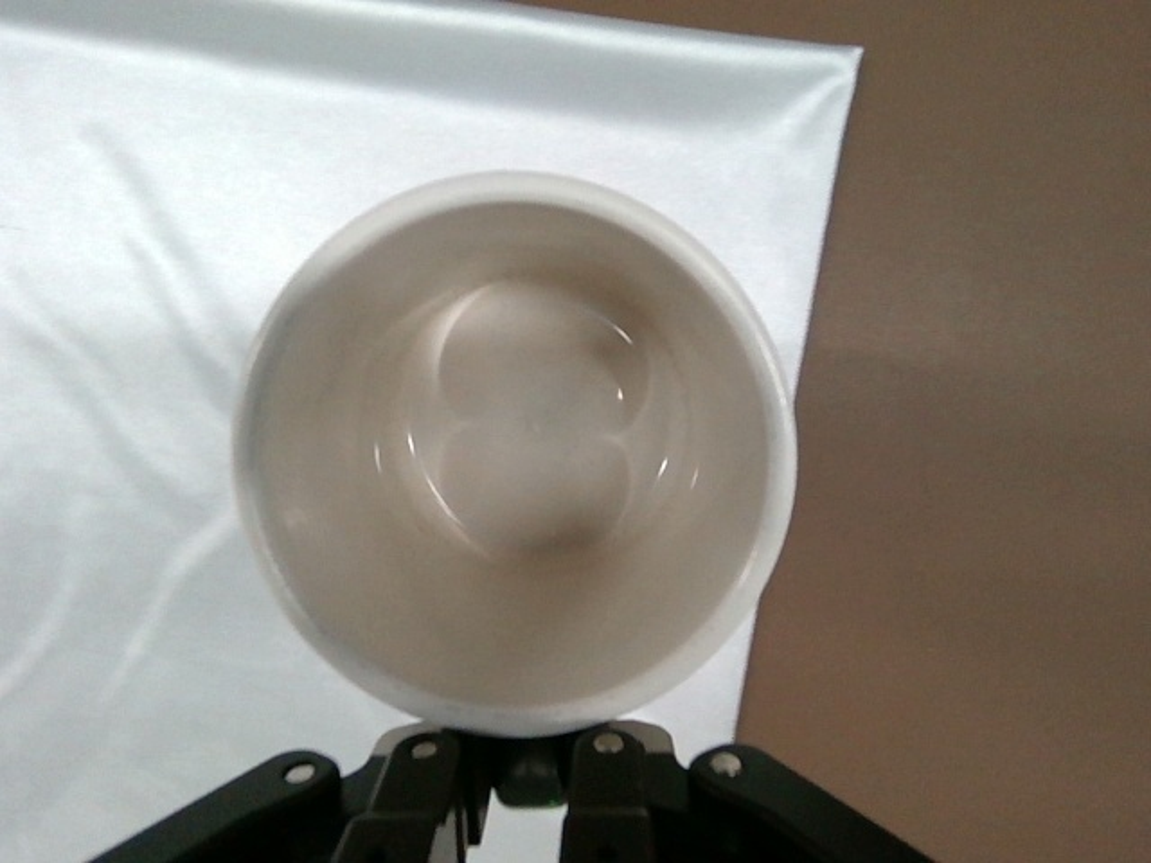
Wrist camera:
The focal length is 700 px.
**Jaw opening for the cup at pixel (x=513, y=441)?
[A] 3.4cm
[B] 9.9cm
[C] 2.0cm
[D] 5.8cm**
B

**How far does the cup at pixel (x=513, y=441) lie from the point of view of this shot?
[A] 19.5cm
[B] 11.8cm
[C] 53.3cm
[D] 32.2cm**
A

